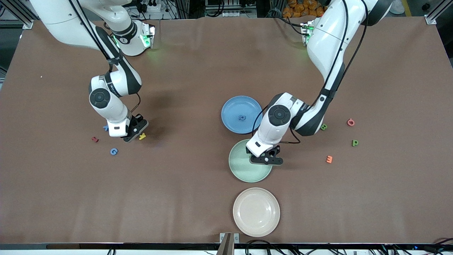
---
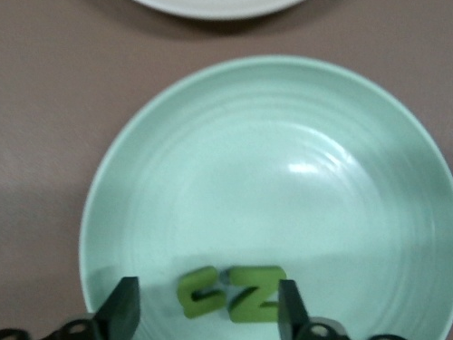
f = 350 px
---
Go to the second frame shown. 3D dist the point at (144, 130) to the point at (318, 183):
10.0 cm
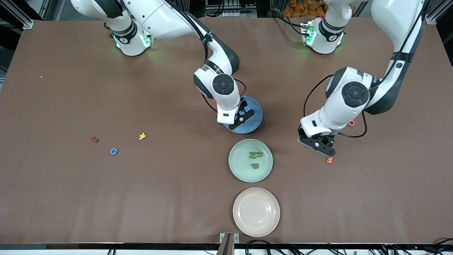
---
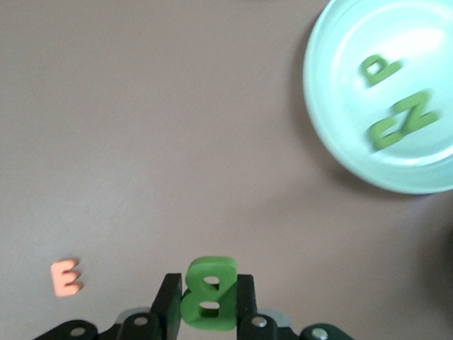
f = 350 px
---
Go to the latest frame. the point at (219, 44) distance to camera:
31.9 cm
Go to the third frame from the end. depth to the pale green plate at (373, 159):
19.6 cm
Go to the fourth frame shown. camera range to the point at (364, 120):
31.3 cm
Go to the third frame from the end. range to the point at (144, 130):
17.9 cm
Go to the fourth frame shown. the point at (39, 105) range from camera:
32.5 cm
